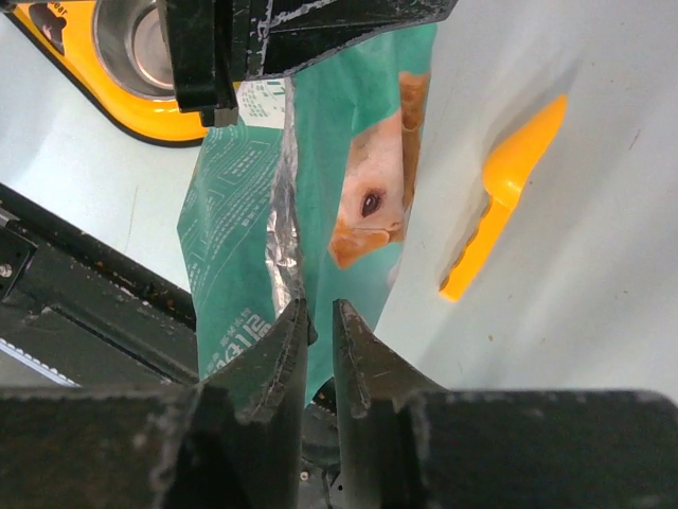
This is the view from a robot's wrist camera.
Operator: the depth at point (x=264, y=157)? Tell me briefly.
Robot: It's 24.4 cm away.
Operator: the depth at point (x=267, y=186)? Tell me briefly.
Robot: It's 22.7 cm away.
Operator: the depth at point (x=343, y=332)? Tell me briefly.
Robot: It's 11.1 cm away.
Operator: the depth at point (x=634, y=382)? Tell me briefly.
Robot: It's 51.6 cm away.
